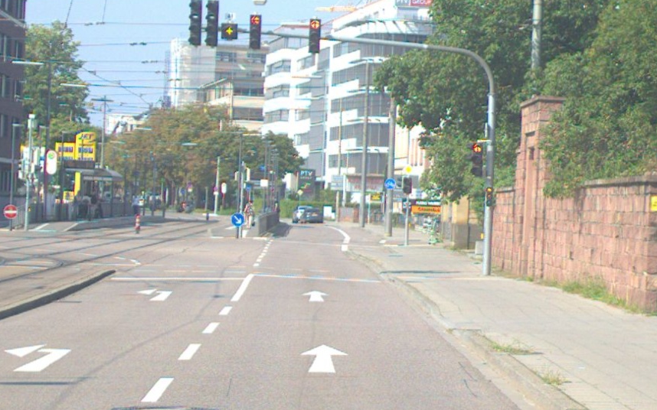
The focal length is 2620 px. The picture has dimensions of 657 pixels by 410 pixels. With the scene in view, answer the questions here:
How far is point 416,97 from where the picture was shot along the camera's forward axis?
7473 cm

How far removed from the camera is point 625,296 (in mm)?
41800

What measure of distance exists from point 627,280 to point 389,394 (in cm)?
2096

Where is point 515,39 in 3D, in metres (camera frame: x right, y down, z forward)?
(5.12, -4.51, 71.67)

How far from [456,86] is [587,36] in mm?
4060

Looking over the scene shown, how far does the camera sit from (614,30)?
7415cm

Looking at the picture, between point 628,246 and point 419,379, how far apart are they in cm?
1891

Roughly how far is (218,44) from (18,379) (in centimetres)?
3817

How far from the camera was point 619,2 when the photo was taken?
70.8m

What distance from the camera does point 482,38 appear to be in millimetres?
70332

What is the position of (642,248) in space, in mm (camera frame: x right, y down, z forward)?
(4867, 680, 40595)

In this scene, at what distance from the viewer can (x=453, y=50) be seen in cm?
6150

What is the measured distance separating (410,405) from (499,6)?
167 ft

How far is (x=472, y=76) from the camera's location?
7205 cm

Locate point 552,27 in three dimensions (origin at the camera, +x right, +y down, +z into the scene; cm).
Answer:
(607, -477, 7111)

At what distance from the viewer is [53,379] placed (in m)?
23.4

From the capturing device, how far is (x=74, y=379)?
2342cm

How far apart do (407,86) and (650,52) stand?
50.5 feet
